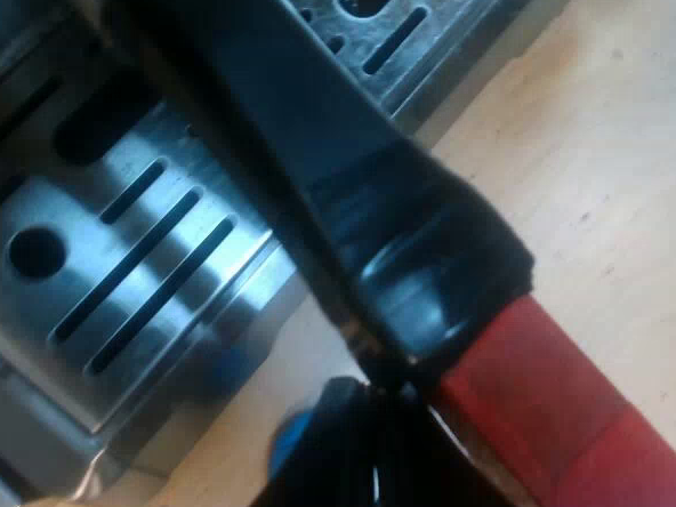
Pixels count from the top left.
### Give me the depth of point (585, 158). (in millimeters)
339 mm.

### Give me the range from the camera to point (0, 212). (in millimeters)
Close to 238 mm.

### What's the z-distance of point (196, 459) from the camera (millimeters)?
The camera is 276 mm from point (196, 459).

